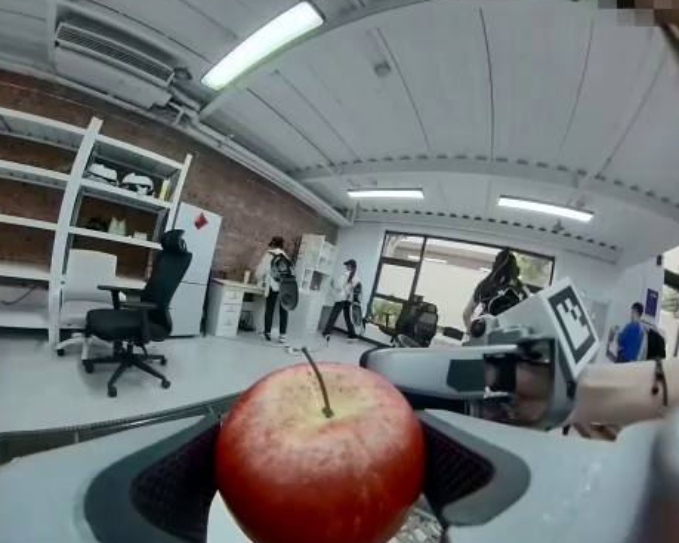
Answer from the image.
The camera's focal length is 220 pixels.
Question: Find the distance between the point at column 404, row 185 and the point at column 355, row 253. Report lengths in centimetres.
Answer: Around 215.9 centimetres.

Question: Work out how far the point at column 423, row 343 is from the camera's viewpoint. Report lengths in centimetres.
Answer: Estimated at 385.8 centimetres.

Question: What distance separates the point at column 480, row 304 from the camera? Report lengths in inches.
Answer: 60.8 inches, roughly.

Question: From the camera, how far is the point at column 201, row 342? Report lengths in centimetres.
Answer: Depth: 226.3 centimetres.

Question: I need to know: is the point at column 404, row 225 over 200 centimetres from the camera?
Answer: Yes

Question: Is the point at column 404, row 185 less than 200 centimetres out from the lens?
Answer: No

